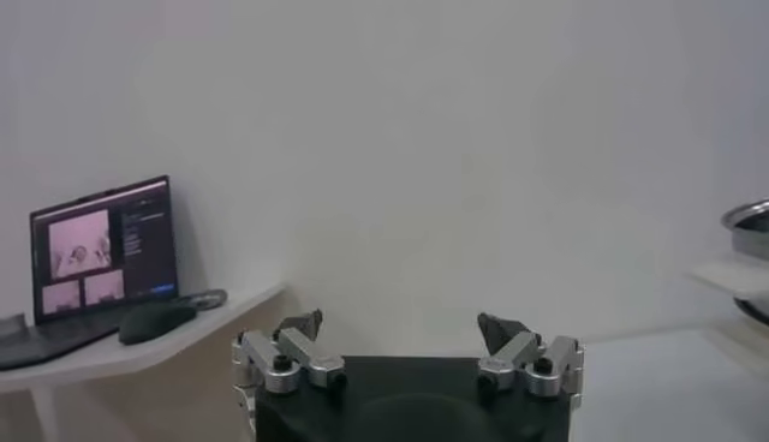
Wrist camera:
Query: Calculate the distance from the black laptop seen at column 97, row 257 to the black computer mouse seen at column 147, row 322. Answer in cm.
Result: 41.5 cm.
